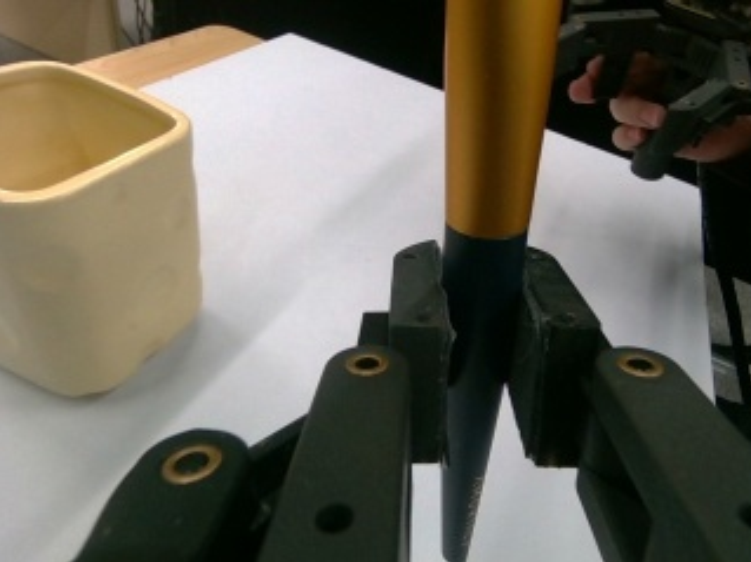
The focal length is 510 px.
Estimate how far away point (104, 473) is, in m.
0.21
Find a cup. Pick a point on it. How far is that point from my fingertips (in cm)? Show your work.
Where the fingertips would meet: at (464, 291), depth ≈ 11.2 cm
Cup: at (60, 245), depth ≈ 16.8 cm
Forward = object depth − fingertip depth = 16.8 − 11.2 = 5.6 cm
Right of the fingertips ≈ -12.9 cm
Down from the fingertips ≈ -1.4 cm
Total distance = √(forward² + right² + down²) = √(5.6² + (-12.9)² + (-1.4)²) = 14.1 cm
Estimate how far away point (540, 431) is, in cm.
8.3
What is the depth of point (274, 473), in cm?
6.8
